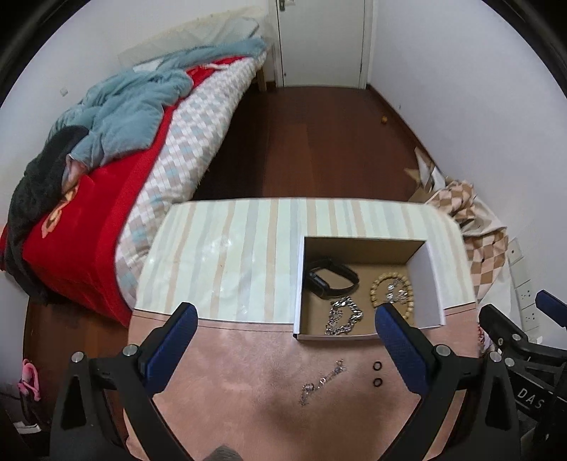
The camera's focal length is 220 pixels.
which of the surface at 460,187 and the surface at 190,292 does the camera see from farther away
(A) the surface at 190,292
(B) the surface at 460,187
B
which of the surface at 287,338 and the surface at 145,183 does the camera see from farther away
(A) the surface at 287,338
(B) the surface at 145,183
B
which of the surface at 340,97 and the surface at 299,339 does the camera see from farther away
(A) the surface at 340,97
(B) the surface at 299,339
A
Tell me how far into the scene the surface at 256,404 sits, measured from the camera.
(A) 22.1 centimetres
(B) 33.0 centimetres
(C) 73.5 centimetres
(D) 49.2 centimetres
A
